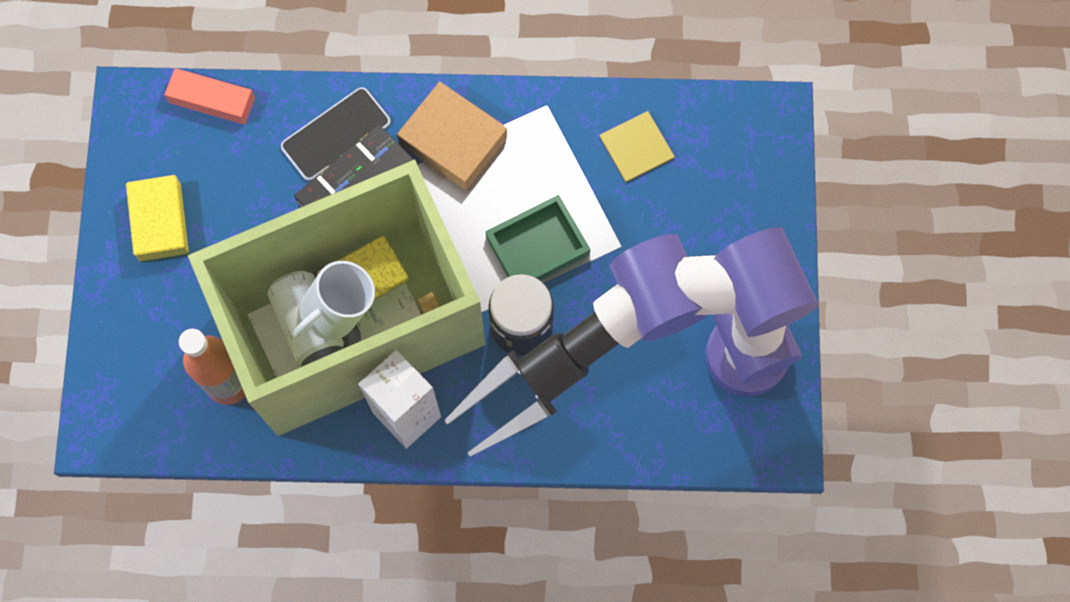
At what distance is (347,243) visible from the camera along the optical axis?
2.042m

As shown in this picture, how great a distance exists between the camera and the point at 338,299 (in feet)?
6.508

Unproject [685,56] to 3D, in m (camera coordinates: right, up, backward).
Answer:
(0.311, 0.507, -3.196)

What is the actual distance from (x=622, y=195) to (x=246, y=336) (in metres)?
0.546

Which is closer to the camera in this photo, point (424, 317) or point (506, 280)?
point (424, 317)

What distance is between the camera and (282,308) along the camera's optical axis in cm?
197.8

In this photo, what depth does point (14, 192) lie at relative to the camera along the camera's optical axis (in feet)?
10.208

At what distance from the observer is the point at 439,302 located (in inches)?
81.80

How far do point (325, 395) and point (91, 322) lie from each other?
36.9 centimetres

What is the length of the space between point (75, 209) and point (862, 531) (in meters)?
1.675

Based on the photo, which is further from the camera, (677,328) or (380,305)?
(380,305)

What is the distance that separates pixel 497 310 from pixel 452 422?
18.0 centimetres

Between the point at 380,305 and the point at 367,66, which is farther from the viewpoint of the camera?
the point at 367,66

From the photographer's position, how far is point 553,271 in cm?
209.0

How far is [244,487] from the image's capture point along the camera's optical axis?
9.694 ft

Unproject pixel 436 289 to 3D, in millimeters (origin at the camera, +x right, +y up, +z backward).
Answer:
(-134, 15, -2091)

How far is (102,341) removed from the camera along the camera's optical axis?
2.074 m
